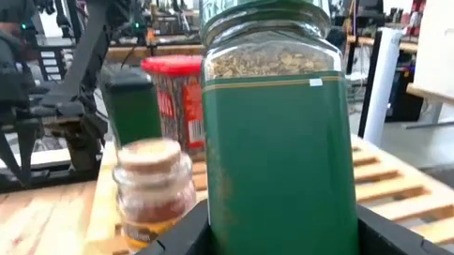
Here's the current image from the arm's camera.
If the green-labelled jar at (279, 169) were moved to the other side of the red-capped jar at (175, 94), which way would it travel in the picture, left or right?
left
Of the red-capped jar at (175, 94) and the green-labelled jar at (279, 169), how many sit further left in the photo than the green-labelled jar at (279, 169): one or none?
one
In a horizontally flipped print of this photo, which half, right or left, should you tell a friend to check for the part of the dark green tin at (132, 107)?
right
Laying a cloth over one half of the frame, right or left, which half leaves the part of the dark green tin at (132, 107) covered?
left
